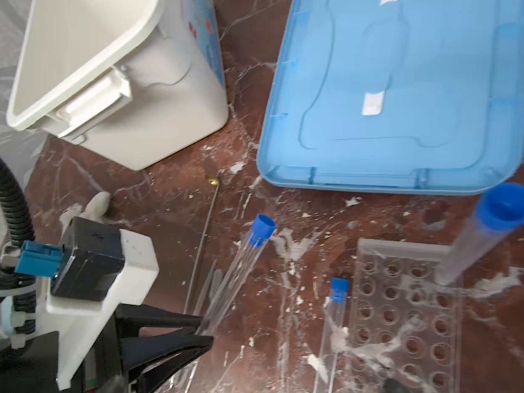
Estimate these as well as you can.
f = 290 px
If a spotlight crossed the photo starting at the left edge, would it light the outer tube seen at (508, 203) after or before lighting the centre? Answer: after
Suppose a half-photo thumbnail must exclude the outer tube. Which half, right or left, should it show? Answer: left
